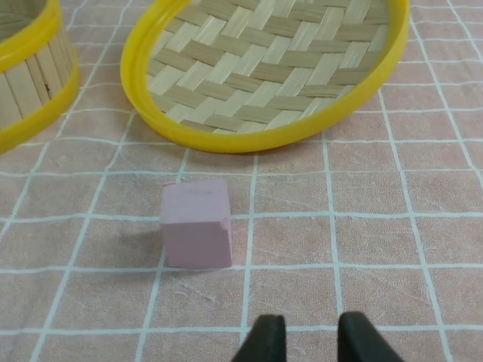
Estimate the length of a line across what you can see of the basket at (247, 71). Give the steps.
Real span ~ 20.3 cm
Edges: (121, 76), (388, 76)
Span in pixels = 388 - 121 = 267 px
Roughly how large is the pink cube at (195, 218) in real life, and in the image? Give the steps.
Real span ~ 4.7 cm
Edges: (193, 181), (198, 268)
Span in pixels = sqrt((198 - 193)**2 + (268 - 181)**2) = 87 px
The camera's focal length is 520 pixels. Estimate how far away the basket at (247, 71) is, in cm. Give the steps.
Distance = focal length * real span / span in pixels = 520 * 20.3 / 267 = 39.5 cm
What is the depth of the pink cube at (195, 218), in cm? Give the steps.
Distance = focal length * real span / span in pixels = 520 * 4.7 / 87 = 28.1 cm
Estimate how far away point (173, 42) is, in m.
0.441
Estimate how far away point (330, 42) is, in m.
0.407
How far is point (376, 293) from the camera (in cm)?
26.9
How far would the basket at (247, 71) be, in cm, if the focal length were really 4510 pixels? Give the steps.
Distance = focal length * real span / span in pixels = 4510 * 20.3 / 267 = 342.9 cm
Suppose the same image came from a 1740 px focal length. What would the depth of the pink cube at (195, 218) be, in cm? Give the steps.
Distance = focal length * real span / span in pixels = 1740 * 4.7 / 87 = 94.0 cm
